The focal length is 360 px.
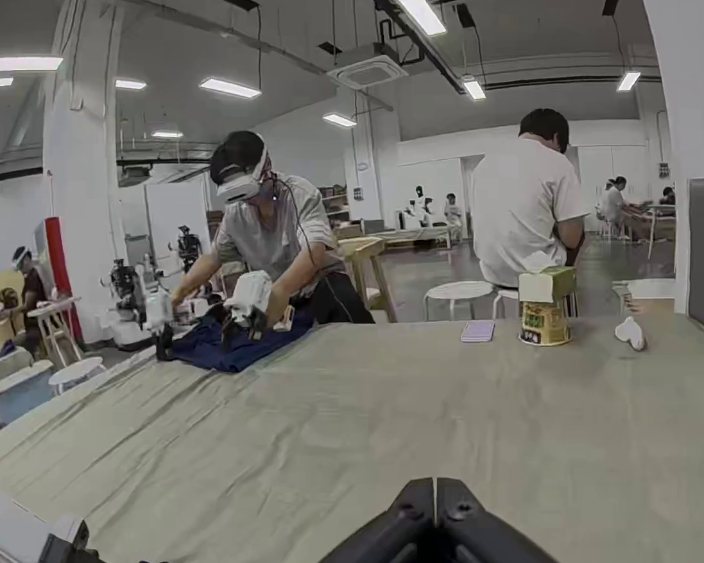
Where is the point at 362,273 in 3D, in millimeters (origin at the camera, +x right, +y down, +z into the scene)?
(44, -34, 1617)

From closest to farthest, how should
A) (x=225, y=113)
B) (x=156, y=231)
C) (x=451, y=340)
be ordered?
(x=451, y=340), (x=156, y=231), (x=225, y=113)

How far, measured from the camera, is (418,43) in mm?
5080

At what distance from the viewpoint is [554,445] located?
0.395 metres

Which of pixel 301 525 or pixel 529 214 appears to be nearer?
pixel 301 525

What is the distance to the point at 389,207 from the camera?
911.9 cm

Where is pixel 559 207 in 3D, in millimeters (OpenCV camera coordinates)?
(718, -284, 1132)

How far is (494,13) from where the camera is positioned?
617.2 cm

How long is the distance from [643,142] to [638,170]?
2.329ft

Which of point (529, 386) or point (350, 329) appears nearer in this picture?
point (529, 386)

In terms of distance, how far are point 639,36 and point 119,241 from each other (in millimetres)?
10934

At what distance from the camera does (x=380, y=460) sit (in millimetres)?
460

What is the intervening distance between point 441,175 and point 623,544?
29.214 feet

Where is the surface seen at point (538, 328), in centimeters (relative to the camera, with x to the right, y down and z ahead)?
(42.0, 10.2, 74.8)

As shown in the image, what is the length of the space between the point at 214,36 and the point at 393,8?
166.48 inches

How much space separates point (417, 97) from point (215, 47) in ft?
16.175

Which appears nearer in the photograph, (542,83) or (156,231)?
(156,231)

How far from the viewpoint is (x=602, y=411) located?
435 mm

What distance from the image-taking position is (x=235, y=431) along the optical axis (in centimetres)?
61.5

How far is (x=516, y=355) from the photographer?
70.8 centimetres

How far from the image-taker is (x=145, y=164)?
9.199 metres

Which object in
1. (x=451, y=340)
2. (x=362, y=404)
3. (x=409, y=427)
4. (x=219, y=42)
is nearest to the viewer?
(x=409, y=427)

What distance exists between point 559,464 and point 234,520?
0.420 meters
